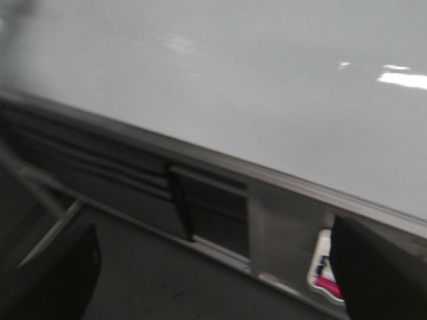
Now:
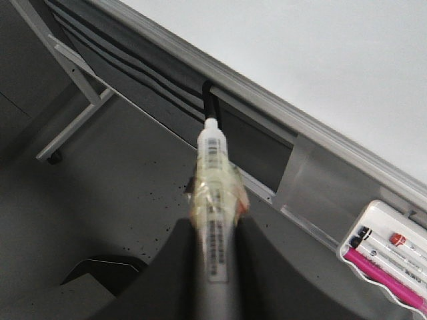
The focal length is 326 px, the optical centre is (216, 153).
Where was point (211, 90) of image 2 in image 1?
[170, 169]
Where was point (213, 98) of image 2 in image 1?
[173, 175]
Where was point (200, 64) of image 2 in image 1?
[156, 142]
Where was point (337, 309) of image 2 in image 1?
on the gripper
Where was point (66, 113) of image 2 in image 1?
[33, 236]
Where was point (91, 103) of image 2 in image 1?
[59, 220]
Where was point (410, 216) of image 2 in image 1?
hidden
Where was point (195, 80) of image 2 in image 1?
[155, 162]
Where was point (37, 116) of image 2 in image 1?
[3, 244]
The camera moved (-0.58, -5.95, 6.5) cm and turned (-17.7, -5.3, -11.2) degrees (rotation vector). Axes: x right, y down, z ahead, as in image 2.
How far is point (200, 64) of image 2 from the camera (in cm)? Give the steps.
Match in image 1: (156, 142)
Lens distortion: small
With the camera's turn undone = (156, 142) rotated by (17.7, 5.3, 11.2) degrees = (198, 29)
Disparity in y = 29 - 64 = -35 px
Pixels from centre = 29 - 153 = -124 px
Depth = (focal length * move down - pixels from centre * move ahead) / disparity = (326 * (-5.95) - (-124) * 6.5) / (-35) = (-1939.7 - (-806)) / (-35) = -1133.7 / (-35) = 32.4 cm
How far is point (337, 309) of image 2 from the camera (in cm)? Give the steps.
Match in image 1: it moves with the camera, so can't triangulate
Estimated depth: about 6.4 cm
